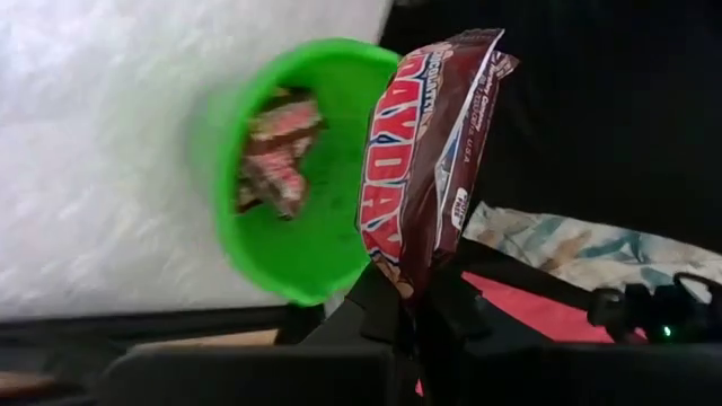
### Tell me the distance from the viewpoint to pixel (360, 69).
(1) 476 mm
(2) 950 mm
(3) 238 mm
3

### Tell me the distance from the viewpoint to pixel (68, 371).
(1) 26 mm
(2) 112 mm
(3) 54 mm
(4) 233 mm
4

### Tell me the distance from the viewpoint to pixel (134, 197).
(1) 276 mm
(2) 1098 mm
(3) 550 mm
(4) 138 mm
1

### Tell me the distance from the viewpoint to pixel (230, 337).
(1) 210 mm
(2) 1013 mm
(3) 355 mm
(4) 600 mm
3

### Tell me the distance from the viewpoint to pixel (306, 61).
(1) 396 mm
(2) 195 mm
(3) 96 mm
2

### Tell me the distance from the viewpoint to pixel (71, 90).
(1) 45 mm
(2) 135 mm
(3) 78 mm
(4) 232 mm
4

